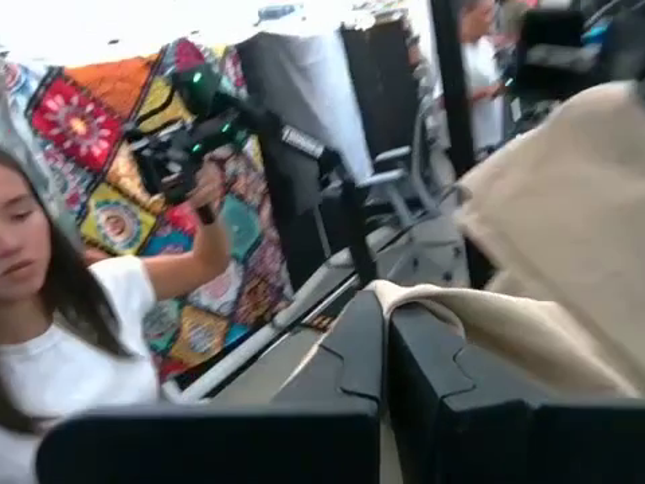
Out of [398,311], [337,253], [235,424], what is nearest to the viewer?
[235,424]

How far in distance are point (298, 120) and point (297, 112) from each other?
0.06m

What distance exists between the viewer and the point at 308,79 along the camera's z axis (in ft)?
10.23

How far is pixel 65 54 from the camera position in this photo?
2.10m

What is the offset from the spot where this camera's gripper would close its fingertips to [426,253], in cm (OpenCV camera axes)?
(81.9, 7.1, 333.9)

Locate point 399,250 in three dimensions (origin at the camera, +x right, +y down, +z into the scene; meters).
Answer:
(0.644, 0.071, 3.601)

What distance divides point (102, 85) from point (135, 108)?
0.17 m

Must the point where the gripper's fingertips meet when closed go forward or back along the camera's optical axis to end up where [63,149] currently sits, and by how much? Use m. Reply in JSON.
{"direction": "forward", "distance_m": 1.790}

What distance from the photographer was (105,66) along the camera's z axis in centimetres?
202.9

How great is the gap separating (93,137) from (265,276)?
1392 millimetres

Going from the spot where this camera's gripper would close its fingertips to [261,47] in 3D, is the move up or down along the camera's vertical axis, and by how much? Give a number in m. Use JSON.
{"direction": "up", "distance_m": 1.322}

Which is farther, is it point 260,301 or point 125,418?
point 260,301

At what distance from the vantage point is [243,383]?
264.7 cm

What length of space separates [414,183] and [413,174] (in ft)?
0.22

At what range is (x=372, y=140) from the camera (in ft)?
11.34

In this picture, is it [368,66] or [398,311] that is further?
[368,66]

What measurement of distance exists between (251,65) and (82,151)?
1340 millimetres

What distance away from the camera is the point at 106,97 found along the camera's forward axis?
2027 millimetres

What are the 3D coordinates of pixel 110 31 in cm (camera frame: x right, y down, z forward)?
(-109.2, -108.8, 223.6)

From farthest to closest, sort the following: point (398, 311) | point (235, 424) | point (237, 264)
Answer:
point (237, 264), point (398, 311), point (235, 424)

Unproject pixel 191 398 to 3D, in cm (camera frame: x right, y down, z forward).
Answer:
(-76.4, 91.5, 254.1)

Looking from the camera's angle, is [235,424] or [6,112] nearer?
[235,424]

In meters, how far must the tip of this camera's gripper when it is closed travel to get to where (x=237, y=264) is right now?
2.73

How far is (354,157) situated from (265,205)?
889mm

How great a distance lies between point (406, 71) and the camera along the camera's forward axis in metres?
3.58

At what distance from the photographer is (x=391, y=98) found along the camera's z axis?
3.52 metres

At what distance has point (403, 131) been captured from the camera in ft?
11.79
